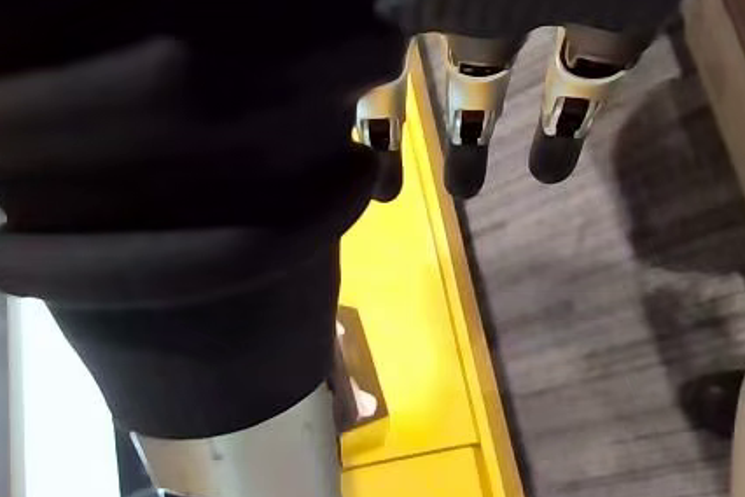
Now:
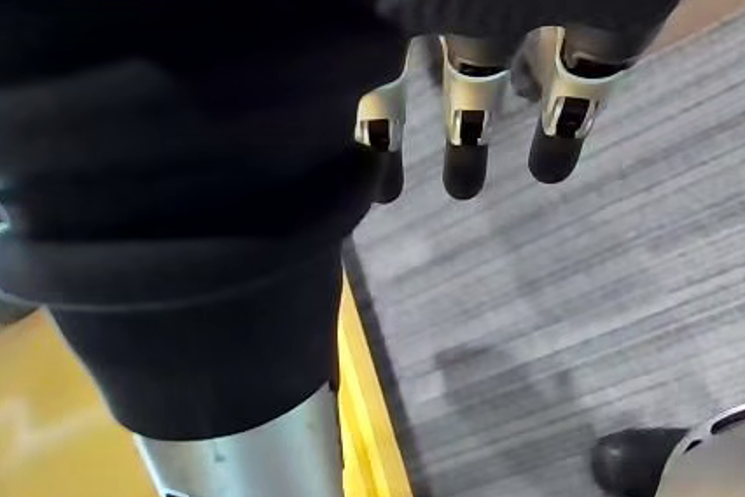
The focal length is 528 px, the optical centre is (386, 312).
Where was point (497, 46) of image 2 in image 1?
on the gripper
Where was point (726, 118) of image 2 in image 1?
out of view
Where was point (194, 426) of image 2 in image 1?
on the gripper
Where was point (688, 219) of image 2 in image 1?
out of view
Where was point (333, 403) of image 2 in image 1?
on the gripper
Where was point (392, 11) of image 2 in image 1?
on the gripper
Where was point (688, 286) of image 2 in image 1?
out of view
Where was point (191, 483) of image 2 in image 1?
on the gripper
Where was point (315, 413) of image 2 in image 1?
on the gripper
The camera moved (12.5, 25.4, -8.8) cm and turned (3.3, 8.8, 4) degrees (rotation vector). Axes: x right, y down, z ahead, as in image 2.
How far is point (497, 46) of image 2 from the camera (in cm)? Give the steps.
Same point in image 1: it moves with the camera, so can't triangulate
Depth ≈ 13.3 cm
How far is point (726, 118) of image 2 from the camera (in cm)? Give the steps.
Same point in image 1: out of view, so can't triangulate
Depth ≈ 58.7 cm
